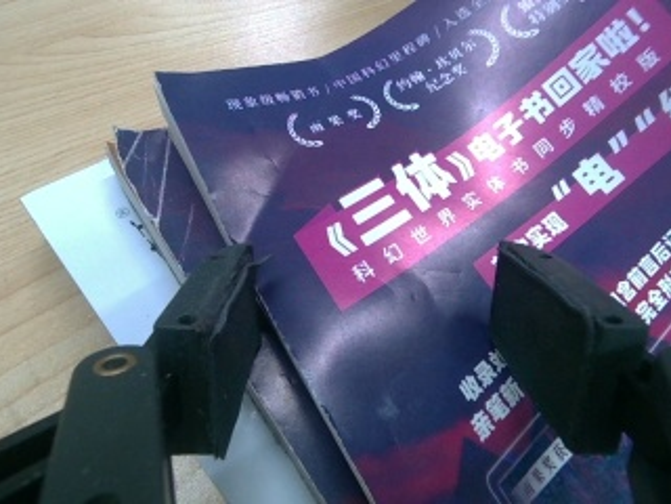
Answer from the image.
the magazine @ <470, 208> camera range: 11 cm
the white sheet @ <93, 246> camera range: 12 cm
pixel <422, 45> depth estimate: 15 cm
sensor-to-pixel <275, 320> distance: 9 cm
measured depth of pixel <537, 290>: 8 cm
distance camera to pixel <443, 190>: 12 cm
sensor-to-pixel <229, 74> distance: 12 cm
